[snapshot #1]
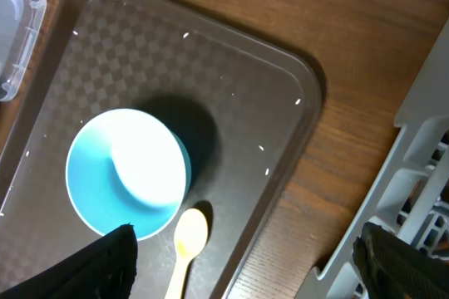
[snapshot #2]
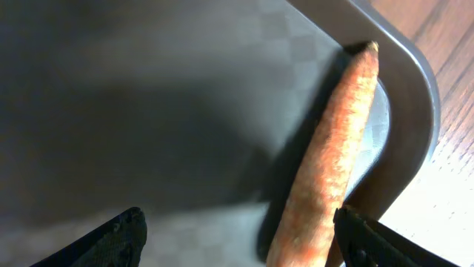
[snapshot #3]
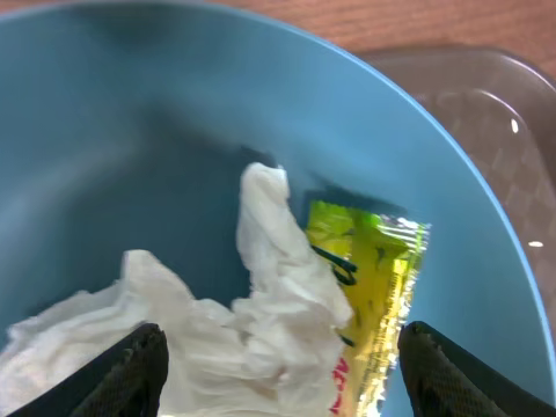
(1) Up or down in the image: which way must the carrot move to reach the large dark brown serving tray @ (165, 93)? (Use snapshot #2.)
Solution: Up.
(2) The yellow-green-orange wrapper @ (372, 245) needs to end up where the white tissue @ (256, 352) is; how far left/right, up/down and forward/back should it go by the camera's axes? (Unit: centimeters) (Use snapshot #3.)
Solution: 3.7 centimeters left, 3.1 centimeters down, 1.0 centimeters back.
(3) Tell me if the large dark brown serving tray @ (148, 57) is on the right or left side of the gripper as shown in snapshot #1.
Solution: Left.
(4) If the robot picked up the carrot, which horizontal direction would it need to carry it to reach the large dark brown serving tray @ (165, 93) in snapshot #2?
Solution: Left.
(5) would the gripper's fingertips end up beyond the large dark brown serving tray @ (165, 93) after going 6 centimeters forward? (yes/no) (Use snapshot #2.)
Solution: Yes.
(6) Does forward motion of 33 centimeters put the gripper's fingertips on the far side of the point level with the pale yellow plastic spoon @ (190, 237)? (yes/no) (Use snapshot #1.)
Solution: Yes.
